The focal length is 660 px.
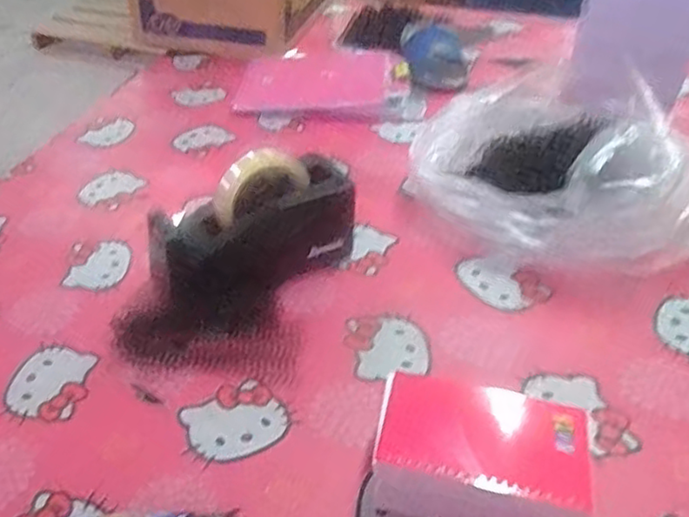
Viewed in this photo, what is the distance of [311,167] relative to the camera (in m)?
0.656

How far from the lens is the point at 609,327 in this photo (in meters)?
0.643

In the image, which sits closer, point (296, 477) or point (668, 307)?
point (296, 477)

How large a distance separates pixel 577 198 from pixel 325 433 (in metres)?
0.324

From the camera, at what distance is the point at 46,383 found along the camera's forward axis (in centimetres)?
56.0

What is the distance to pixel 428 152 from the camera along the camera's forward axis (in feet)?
2.471

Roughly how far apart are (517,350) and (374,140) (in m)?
0.391

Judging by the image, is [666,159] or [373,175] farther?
[373,175]

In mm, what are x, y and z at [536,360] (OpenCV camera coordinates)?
(164, 89, 608)

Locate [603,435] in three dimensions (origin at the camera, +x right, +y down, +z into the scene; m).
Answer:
(0.197, 0.137, 0.548)

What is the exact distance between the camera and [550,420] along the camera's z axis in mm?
476

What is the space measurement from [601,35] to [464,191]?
0.980 ft

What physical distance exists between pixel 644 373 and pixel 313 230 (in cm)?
31.3

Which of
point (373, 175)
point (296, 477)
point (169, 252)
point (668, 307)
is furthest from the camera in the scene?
point (373, 175)

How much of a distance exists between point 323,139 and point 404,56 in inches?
9.97

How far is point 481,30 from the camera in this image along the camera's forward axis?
1203mm

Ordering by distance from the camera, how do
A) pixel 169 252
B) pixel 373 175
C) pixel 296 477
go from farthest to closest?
pixel 373 175
pixel 169 252
pixel 296 477

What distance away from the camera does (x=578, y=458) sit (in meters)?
0.457

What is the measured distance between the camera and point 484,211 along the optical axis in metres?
0.694

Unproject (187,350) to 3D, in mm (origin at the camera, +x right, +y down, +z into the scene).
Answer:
(-145, 84, 591)

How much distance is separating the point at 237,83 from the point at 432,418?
710 millimetres

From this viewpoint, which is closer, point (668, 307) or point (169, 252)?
point (169, 252)

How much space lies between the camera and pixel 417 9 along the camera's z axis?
1245 millimetres
